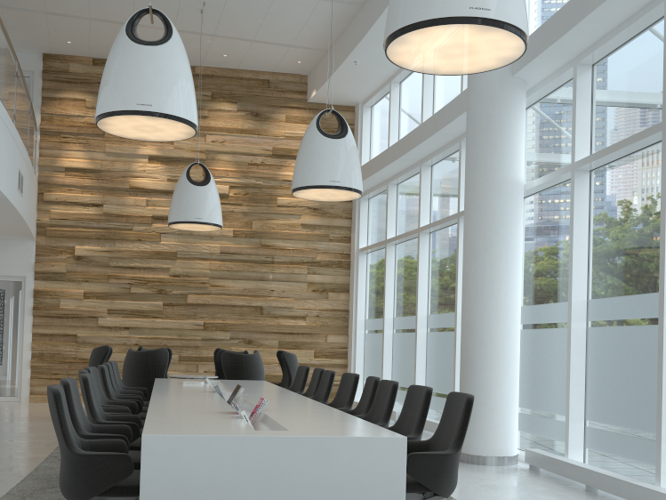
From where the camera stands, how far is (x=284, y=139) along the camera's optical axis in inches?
633

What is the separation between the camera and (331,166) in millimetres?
9364

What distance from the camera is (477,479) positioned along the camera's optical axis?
24.5ft

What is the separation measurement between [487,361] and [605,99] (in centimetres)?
293

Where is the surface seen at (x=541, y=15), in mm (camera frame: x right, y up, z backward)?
(2448, 2743, -9652)

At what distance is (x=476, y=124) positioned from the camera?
903 cm

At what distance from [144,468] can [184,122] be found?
3.43 metres

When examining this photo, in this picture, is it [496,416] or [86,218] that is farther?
[86,218]

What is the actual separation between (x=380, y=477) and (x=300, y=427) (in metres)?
0.64

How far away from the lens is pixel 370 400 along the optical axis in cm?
716

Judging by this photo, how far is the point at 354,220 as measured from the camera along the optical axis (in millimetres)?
16014

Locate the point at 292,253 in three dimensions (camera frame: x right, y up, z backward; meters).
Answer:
(-0.80, -0.07, -15.84)

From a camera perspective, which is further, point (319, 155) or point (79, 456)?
point (319, 155)

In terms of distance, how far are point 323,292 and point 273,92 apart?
4.12 m

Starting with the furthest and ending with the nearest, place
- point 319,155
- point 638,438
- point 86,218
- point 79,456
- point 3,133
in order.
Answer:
1. point 86,218
2. point 3,133
3. point 319,155
4. point 638,438
5. point 79,456

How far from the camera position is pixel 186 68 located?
6.89m

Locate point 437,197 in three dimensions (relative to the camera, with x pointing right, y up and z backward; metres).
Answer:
(1.65, 0.81, -12.61)

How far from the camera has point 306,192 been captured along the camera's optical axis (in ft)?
31.5

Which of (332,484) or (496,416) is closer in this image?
(332,484)

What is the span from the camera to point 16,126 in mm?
11630

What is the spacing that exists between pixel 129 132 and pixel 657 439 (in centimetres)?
520

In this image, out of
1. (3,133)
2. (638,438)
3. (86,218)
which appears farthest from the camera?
(86,218)

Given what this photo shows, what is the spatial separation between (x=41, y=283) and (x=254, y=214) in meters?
4.32
